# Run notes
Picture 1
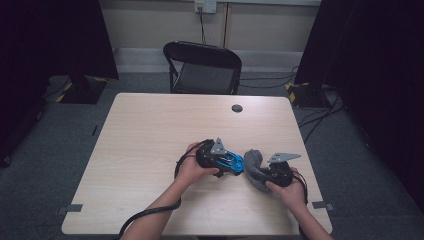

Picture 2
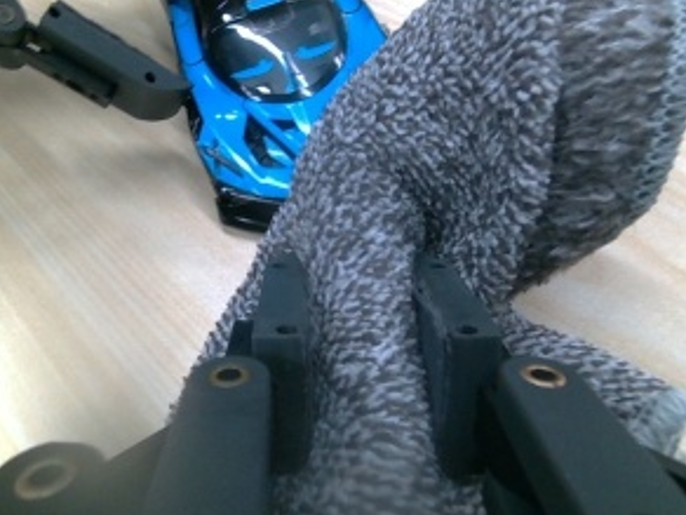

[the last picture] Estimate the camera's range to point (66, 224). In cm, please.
16.2 cm
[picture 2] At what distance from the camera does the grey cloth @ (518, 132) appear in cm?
7.7 cm
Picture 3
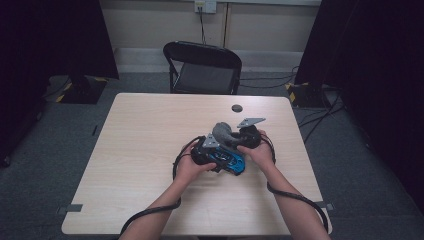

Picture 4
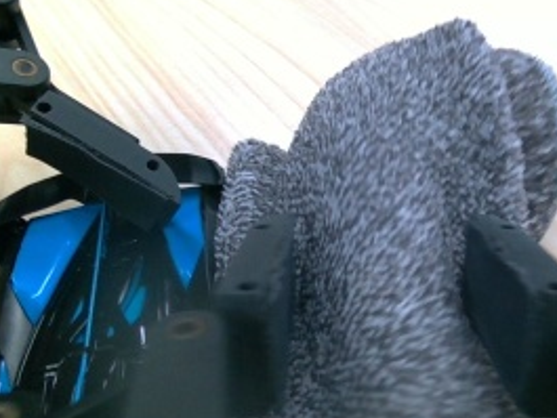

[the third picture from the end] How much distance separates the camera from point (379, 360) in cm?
7.8 cm
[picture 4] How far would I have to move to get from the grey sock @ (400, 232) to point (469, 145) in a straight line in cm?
2.6 cm
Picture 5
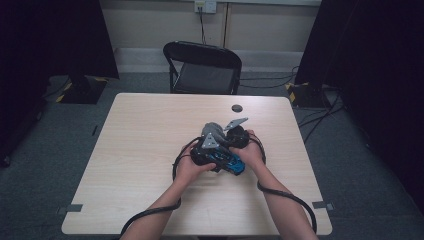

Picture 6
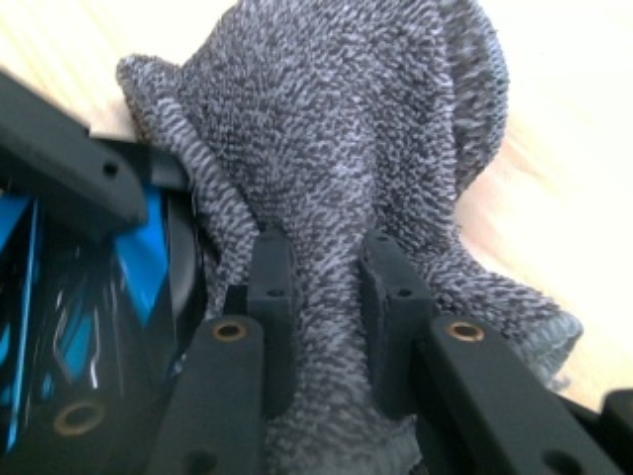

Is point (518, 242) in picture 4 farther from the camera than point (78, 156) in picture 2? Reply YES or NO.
NO
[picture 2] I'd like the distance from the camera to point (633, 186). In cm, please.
7.7 cm
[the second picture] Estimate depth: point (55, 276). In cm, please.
15.2 cm
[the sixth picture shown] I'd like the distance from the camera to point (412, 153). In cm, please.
9.1 cm
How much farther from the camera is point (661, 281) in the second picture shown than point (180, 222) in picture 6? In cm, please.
3.7 cm
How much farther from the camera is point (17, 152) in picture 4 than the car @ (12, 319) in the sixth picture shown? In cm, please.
12.4 cm
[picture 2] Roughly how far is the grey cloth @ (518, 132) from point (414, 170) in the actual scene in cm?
1.9 cm
